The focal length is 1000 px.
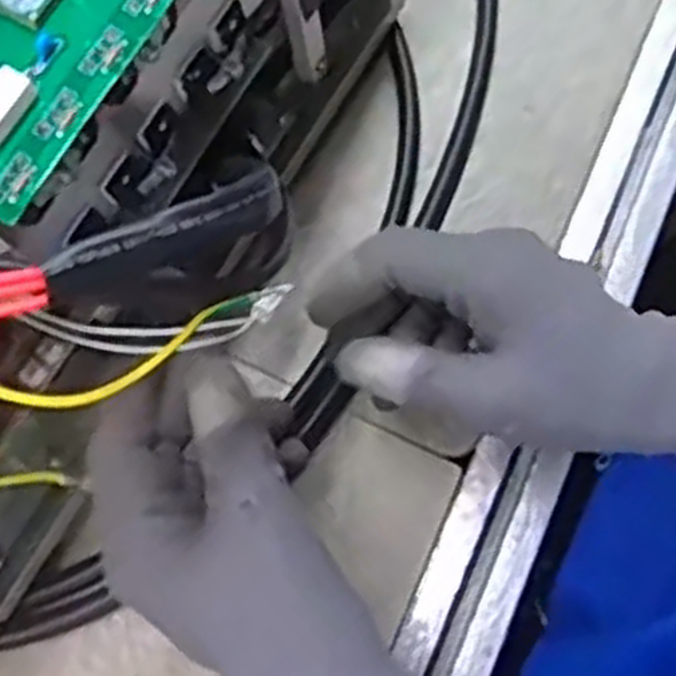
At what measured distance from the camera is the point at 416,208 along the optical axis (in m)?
0.472

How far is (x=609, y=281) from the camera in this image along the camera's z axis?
18.08 inches

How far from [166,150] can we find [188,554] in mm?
141

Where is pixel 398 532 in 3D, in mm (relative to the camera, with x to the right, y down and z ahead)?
(26, 80, 447)

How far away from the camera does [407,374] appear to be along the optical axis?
363 mm

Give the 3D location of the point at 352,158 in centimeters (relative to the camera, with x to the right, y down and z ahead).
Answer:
(0.7, -8.8, 48.3)

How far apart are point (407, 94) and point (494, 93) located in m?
0.043

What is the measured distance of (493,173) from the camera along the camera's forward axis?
1.552 feet

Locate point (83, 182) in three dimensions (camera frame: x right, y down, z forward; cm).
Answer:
(-8.8, -5.4, 34.4)

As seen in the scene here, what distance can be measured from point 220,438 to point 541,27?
0.889ft

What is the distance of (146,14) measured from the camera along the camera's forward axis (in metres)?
0.289

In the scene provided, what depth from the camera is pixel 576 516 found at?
1.677 feet

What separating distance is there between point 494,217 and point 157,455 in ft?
0.633

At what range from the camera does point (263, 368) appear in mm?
463

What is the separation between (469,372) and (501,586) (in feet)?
0.400

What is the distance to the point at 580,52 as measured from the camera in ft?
1.581

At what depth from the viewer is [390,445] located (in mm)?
451
